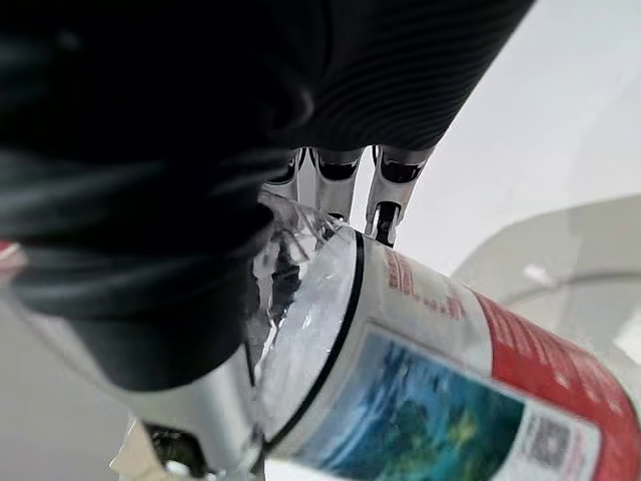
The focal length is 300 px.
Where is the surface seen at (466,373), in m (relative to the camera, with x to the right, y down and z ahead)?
(0.044, 0.034, 0.085)

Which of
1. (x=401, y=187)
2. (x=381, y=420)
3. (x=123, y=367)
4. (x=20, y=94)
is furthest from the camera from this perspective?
(x=401, y=187)

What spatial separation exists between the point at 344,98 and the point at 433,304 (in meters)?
0.065

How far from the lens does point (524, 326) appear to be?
0.347 feet

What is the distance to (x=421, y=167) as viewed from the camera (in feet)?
0.404

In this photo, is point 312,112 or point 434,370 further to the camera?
point 434,370

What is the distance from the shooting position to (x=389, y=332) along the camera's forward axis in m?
0.084

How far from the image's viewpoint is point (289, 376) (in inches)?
3.21

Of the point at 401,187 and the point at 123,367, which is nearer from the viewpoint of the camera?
the point at 123,367

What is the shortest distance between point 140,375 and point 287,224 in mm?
55

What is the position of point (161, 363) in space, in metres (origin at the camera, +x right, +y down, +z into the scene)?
(-0.030, 0.022, 0.061)

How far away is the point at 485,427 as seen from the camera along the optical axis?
8.4 cm

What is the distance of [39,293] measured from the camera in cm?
5.0

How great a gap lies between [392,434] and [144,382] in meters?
0.064

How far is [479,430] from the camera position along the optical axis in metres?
0.084

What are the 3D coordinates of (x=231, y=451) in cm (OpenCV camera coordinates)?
(-2.1, 5.2, 7.9)

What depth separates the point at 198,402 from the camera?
0.069m

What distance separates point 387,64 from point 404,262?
0.063 m

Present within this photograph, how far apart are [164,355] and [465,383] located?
0.256 ft

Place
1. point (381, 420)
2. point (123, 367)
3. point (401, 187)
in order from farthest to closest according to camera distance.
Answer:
point (401, 187)
point (381, 420)
point (123, 367)

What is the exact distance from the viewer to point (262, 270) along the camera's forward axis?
90 mm

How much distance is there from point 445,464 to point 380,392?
0.091 feet
